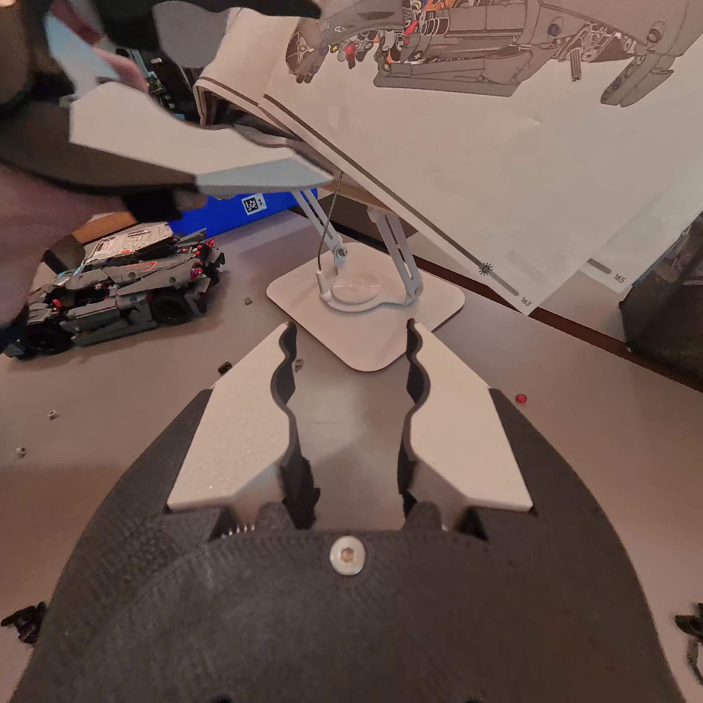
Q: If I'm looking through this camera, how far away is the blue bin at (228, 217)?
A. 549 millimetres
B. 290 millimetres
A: A. 549 millimetres
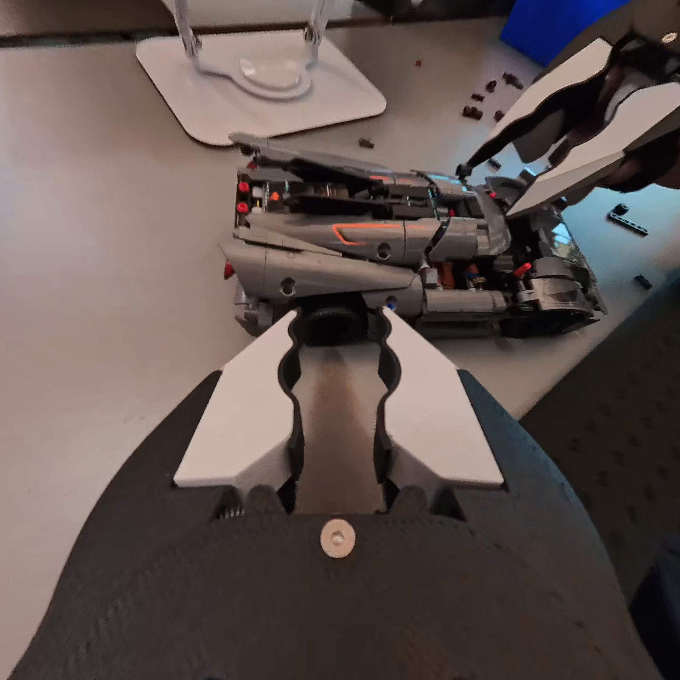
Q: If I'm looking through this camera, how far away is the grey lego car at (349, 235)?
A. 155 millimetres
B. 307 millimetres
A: A. 155 millimetres
